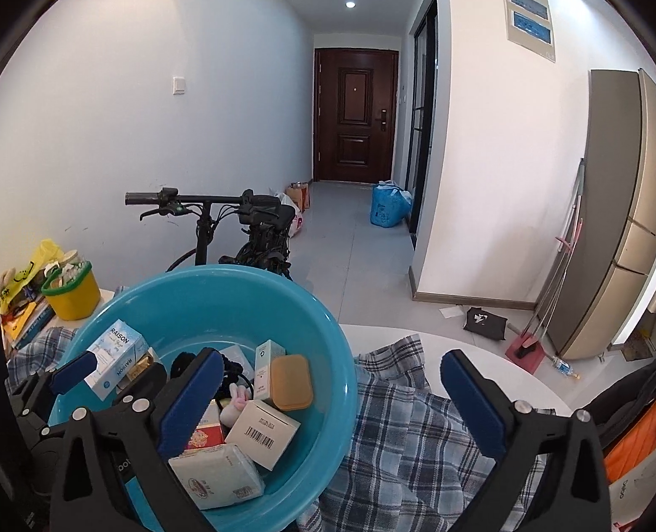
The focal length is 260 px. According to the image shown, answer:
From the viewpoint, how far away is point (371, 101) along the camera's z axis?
3.156m

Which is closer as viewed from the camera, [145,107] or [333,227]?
[145,107]

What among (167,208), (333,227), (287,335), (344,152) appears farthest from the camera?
(344,152)

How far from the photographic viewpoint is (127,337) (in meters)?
0.209

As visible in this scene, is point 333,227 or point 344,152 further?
point 344,152

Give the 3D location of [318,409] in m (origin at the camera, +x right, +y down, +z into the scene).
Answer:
(-0.009, 0.133, 0.215)

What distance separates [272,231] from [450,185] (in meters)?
0.946

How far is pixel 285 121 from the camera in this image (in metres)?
2.390

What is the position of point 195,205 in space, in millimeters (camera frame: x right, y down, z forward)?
(-367, -172, 641)

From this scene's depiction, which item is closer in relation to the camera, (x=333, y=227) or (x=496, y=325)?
(x=496, y=325)

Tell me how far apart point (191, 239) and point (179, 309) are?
108.4 cm

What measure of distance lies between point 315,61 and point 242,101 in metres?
2.365

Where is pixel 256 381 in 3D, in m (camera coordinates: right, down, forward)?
(-0.082, 0.130, 0.264)

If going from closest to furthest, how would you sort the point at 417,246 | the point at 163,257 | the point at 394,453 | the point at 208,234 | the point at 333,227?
the point at 394,453
the point at 208,234
the point at 163,257
the point at 417,246
the point at 333,227

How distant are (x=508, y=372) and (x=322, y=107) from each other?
3947 millimetres

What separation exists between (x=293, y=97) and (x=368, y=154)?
5.020 ft

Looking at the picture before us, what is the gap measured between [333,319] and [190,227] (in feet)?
4.075

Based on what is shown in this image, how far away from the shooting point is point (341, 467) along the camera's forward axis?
0.622 feet

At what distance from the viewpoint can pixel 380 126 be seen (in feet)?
10.953

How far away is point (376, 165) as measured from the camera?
3676 millimetres

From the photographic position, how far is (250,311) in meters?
0.323

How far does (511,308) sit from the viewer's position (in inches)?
58.07

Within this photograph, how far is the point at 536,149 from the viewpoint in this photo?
93.4cm
